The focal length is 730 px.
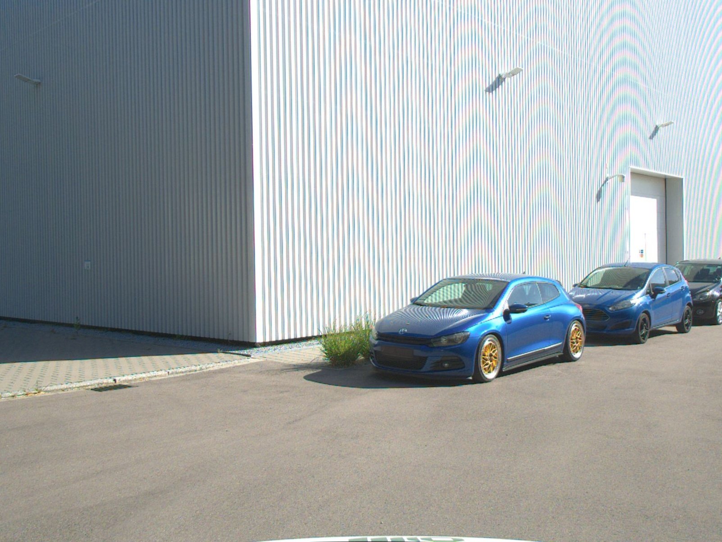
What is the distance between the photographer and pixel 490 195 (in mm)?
18472

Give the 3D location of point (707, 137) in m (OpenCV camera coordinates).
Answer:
(14.56, -5.37, 30.49)

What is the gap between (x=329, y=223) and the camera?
564 inches

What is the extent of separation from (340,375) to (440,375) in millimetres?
1542

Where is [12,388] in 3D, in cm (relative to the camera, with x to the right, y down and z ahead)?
(-457, 147, 961)

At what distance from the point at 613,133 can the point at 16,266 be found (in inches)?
730

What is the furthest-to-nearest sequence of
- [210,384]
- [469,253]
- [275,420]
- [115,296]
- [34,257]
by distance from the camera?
[34,257], [469,253], [115,296], [210,384], [275,420]

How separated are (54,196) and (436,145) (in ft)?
31.6

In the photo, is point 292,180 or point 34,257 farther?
point 34,257

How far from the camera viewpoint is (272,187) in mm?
13256

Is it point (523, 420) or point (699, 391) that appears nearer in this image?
point (523, 420)

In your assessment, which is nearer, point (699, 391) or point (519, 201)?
point (699, 391)

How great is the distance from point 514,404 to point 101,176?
11950 mm

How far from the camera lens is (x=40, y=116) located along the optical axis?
1879cm

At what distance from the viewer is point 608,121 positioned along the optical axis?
23.5 metres

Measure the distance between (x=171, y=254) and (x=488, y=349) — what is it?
302 inches

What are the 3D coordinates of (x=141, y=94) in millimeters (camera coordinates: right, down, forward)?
(-4625, -3541, 15373)

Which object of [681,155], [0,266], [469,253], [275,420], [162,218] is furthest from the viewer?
[681,155]

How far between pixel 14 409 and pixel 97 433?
2.10m

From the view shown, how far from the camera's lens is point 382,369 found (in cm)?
983

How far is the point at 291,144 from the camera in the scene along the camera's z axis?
13.6m

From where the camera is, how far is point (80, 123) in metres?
17.2

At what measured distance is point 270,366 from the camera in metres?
11.3
